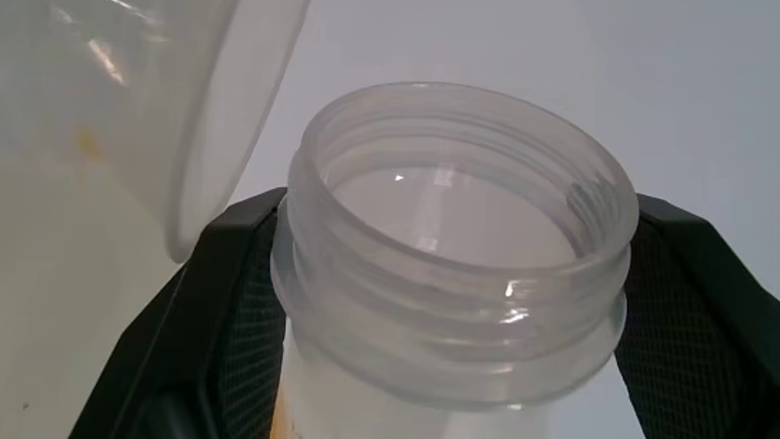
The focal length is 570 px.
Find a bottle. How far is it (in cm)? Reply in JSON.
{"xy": [383, 273], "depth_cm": 7.0}
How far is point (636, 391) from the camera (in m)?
0.08
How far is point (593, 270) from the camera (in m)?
0.07
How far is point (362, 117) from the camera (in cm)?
9.6
